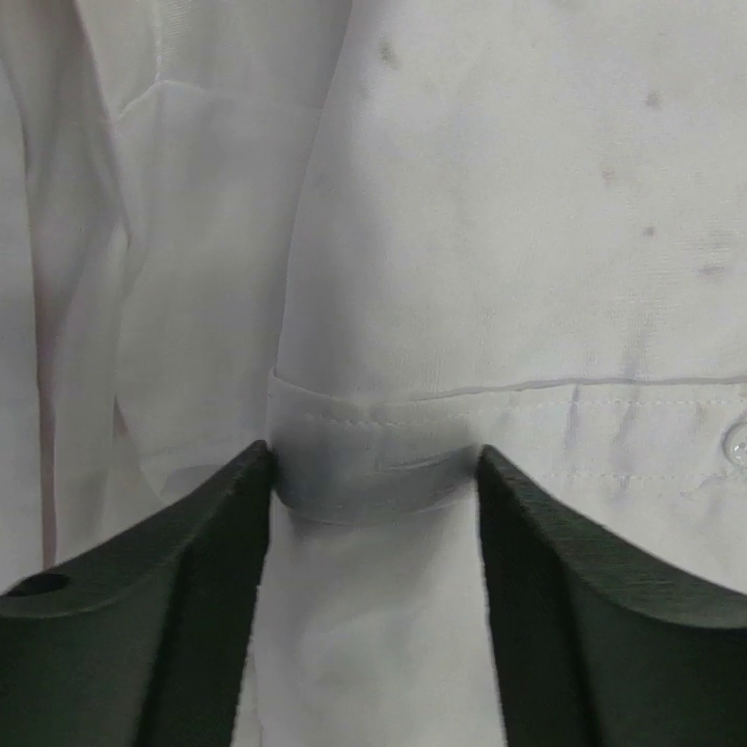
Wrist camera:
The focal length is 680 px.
Q: how far ahead of the gripper tips is the white cloth located at (558, 229) along its axis
A: 0.039m
Q: Does the hand's line of travel pass the white cloth located at (558, 229) at a distance of 0.04m or less? (Y/N)
A: N
